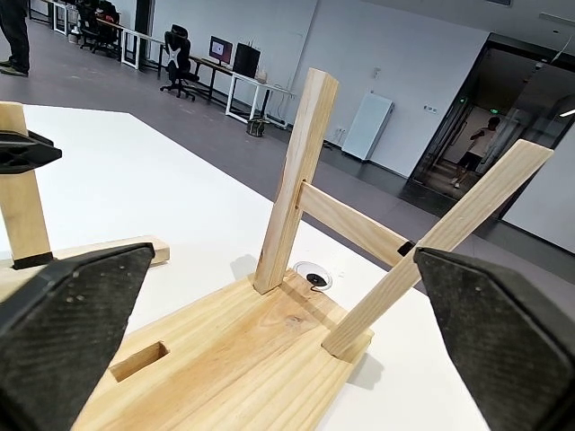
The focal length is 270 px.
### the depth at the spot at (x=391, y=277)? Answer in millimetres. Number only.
215

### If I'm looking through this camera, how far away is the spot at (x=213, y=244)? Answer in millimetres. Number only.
368

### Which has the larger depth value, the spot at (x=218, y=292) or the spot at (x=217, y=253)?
spot at (x=217, y=253)

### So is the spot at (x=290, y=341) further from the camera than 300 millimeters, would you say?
no

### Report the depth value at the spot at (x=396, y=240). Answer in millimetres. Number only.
220

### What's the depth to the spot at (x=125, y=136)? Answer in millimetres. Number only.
598

